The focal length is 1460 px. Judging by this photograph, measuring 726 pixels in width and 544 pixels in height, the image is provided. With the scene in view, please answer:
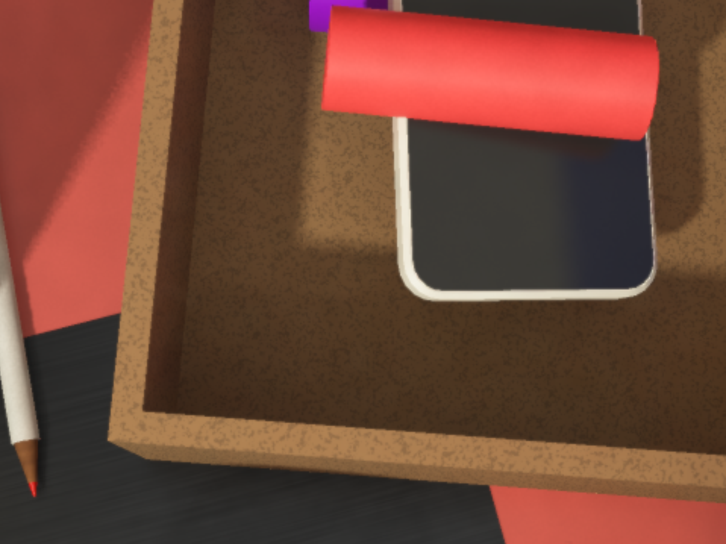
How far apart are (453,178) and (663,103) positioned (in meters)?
0.092

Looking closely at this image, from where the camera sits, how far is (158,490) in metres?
0.426

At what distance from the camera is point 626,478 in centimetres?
35.4

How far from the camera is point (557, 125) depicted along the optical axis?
0.384 metres

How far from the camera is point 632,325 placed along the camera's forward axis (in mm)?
434

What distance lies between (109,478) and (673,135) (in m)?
0.197

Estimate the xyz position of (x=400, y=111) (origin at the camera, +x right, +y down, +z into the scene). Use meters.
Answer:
(0.010, -0.042, 0.382)

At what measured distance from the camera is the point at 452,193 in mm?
388

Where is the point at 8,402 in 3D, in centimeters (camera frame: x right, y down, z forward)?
(-10.3, 3.8, 42.2)

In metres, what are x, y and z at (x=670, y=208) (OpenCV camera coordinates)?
(0.092, -0.019, 0.441)

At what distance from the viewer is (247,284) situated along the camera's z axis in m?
0.434

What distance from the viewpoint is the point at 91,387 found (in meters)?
0.431

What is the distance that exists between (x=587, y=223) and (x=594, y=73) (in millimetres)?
43

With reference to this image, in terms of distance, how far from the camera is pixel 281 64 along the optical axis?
447 millimetres

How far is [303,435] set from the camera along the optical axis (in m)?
0.355
